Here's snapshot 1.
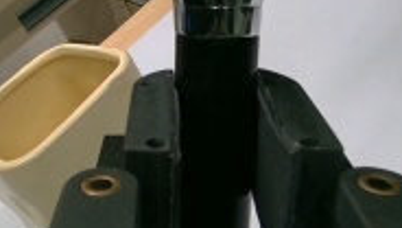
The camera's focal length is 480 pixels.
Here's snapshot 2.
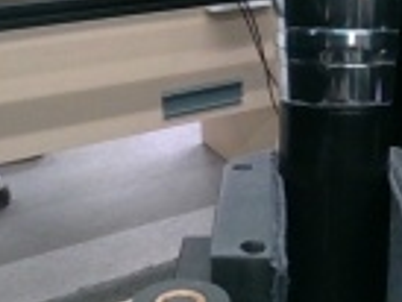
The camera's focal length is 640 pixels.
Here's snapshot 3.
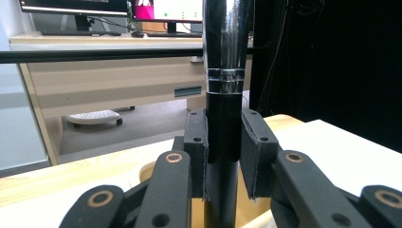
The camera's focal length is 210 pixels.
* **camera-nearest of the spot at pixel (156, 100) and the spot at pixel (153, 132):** The spot at pixel (156, 100)
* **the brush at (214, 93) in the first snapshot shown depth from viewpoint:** 3.3in
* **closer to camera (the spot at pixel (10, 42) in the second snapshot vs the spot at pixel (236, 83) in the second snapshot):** The spot at pixel (10, 42) in the second snapshot
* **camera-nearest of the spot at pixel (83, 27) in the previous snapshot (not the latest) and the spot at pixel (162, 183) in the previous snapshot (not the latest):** The spot at pixel (83, 27) in the previous snapshot (not the latest)
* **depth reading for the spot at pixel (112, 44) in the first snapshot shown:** 21.6in
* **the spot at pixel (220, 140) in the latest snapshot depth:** 3.7in
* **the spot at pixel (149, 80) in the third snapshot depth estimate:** 52.6in
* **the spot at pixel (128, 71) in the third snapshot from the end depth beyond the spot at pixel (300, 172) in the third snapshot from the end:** 5.7in
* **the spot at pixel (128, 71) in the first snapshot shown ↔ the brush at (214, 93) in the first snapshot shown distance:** 5.4in
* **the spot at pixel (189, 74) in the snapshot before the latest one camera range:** 59.7in
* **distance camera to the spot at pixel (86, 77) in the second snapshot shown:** 55.8in
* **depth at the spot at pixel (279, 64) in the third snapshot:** 51.7in
